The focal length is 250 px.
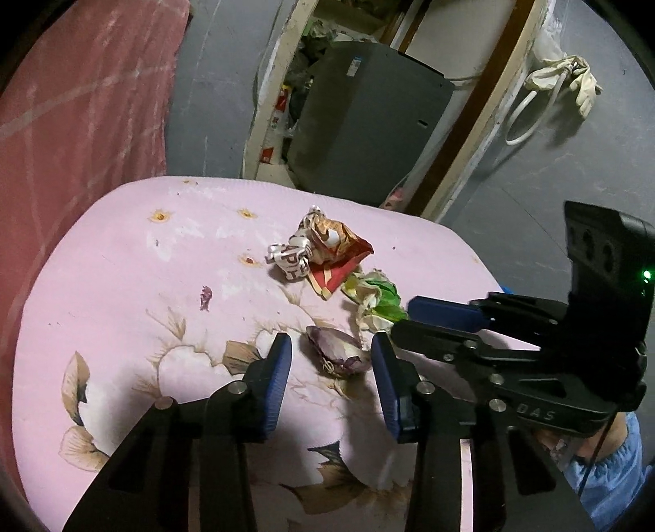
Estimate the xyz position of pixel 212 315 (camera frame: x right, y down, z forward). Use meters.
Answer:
(-0.061, 0.021, 0.120)

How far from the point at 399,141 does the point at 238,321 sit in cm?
117.7

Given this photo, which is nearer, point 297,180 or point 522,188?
point 522,188

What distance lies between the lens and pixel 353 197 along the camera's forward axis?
1219 millimetres

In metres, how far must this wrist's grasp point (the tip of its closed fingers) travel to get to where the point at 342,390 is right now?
0.027

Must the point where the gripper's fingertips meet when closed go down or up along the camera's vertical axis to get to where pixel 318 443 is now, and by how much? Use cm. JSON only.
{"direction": "down", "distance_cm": 3.7}

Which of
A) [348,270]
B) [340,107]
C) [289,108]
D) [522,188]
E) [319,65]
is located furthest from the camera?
[289,108]

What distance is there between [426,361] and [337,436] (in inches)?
3.25

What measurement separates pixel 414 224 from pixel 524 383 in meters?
0.244

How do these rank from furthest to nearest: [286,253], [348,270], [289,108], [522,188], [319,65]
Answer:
1. [289,108]
2. [319,65]
3. [522,188]
4. [348,270]
5. [286,253]

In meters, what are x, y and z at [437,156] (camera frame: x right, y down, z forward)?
(0.438, -0.484, 0.861)

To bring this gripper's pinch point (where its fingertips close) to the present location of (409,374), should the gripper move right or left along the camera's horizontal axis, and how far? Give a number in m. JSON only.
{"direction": "right", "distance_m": 0.031}

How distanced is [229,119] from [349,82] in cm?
63.8

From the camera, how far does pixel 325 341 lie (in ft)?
0.392

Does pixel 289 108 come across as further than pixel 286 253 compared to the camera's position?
Yes

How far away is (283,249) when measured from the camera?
6.01 inches

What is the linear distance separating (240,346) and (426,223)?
29.3 centimetres

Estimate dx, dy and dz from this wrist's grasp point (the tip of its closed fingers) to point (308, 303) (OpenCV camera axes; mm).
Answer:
(-13, -17, 28)

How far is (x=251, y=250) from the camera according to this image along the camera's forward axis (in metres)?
0.163

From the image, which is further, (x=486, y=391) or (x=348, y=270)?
(x=348, y=270)

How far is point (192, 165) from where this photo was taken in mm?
511

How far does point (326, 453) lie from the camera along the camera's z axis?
8.8 cm

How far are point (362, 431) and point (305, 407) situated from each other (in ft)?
0.095

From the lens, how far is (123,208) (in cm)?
13.7

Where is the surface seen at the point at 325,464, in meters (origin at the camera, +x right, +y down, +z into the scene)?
(-0.002, 0.080, 0.085)

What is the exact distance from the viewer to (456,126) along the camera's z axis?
75.2 cm

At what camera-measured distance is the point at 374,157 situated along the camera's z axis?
1058 mm
